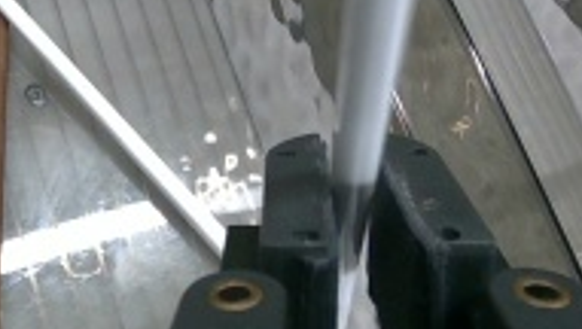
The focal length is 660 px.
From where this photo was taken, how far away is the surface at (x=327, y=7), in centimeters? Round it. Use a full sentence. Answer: Measured from the camera, the surface at (x=327, y=7) is 20 centimeters away.
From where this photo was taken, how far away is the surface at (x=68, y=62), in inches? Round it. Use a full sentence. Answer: In camera coordinates, the surface at (x=68, y=62) has a depth of 8 inches.
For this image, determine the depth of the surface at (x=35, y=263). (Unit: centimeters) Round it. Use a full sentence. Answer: The range from the camera to the surface at (x=35, y=263) is 19 centimeters.
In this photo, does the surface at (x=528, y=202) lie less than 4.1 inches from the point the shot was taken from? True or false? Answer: false
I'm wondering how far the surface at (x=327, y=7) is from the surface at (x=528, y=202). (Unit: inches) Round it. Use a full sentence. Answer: The surface at (x=327, y=7) lies at a distance from the surface at (x=528, y=202) of about 3 inches.
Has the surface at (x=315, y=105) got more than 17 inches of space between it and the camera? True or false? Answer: false
